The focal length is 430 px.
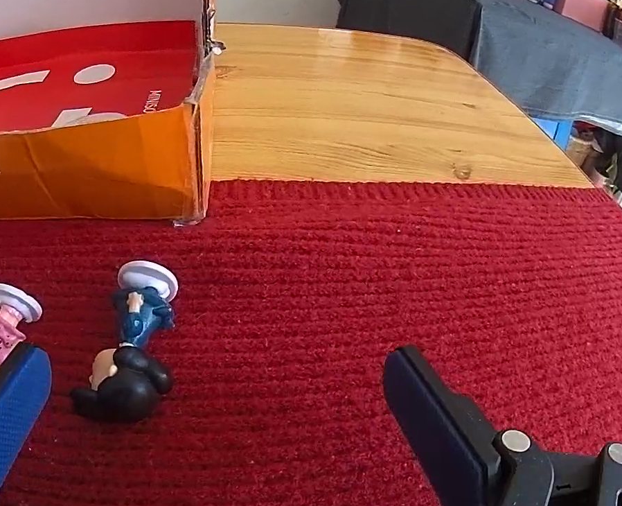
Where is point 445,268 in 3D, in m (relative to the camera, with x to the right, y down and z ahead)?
(0.058, 0.007, 0.178)

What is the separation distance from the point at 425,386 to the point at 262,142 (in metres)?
0.182

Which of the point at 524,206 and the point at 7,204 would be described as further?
the point at 524,206

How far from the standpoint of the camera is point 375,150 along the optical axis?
0.823 feet

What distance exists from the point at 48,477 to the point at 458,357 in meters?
0.140

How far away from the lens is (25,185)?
132 mm

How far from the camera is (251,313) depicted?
0.147 meters

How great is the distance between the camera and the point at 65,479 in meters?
0.093

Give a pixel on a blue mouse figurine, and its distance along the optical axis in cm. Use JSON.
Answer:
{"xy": [129, 349], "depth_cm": 11.1}

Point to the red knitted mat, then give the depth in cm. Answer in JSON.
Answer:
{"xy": [357, 342], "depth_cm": 14.6}

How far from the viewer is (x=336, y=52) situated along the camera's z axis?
0.376 m

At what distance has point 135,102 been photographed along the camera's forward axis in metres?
0.239

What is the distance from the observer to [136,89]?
25.4 centimetres

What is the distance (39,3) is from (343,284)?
0.313m

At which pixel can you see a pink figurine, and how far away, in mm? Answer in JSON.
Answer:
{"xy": [3, 328], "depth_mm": 107}

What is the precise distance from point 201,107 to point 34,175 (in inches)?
2.65

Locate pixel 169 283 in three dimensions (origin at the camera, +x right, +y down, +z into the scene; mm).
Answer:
(-46, 10, 136)

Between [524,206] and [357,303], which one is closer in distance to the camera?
[357,303]

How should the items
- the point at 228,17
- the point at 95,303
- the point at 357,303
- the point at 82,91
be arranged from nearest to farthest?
1. the point at 95,303
2. the point at 357,303
3. the point at 82,91
4. the point at 228,17

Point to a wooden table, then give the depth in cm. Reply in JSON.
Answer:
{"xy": [357, 99], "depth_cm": 30.2}

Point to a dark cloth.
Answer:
(564,57)

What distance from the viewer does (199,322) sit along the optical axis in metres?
0.140
